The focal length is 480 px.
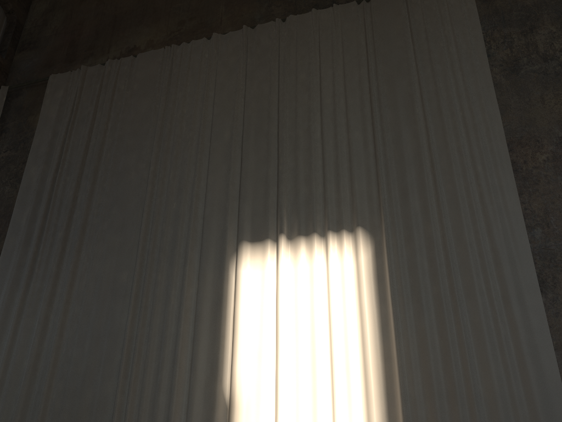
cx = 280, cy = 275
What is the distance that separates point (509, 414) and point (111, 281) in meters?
5.38

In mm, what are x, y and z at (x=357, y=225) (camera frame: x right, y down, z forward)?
(986, -653, 6212)

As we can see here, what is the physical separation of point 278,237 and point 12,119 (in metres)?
6.54

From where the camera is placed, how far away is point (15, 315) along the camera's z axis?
23.4ft

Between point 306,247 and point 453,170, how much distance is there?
212cm

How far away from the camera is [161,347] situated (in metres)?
6.31

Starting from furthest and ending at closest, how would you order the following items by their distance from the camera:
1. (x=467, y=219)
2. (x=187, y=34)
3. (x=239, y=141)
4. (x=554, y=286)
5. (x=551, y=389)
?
(x=187, y=34), (x=239, y=141), (x=467, y=219), (x=554, y=286), (x=551, y=389)

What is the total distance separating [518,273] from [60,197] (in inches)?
272

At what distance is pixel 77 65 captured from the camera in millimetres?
9559

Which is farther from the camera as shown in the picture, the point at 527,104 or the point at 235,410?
the point at 527,104

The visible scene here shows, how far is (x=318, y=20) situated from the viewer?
7973 millimetres

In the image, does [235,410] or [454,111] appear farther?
[454,111]

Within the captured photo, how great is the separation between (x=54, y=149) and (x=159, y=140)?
217 centimetres

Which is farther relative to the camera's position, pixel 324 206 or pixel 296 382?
pixel 324 206

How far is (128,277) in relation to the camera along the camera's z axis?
6.93 m

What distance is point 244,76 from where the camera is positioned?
792 cm

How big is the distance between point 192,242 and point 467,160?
12.6 feet

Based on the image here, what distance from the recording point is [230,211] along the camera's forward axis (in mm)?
6867

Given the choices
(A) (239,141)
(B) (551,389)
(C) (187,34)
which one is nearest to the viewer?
(B) (551,389)

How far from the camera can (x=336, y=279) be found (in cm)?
603

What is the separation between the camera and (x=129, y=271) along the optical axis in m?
6.97

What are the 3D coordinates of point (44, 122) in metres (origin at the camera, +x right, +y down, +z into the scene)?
(-4.34, -2.82, 8.86)

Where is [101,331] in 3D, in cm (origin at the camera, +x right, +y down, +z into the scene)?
(-249, 76, 669)
